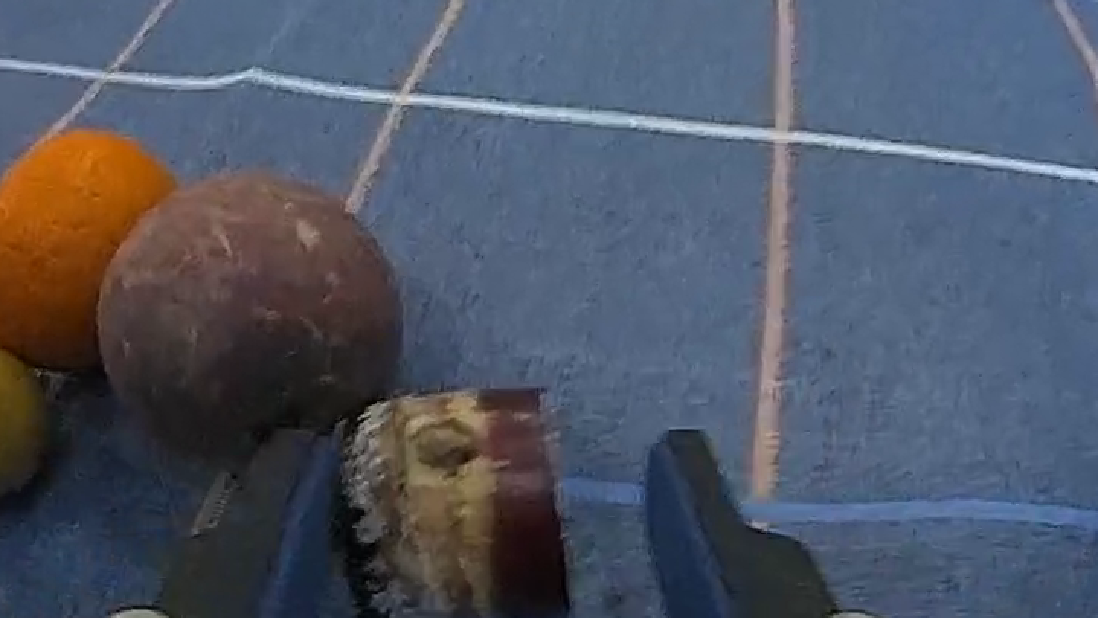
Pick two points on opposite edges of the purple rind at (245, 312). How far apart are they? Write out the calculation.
Physical size ≈ 4.5 cm
Opposite edges: (102, 361), (388, 264)
Size in the image = √((388 − 102)² + (361 − 264)²) = 302 px
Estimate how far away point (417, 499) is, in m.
0.113
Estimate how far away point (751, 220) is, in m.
0.185
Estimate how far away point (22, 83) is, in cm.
24.4
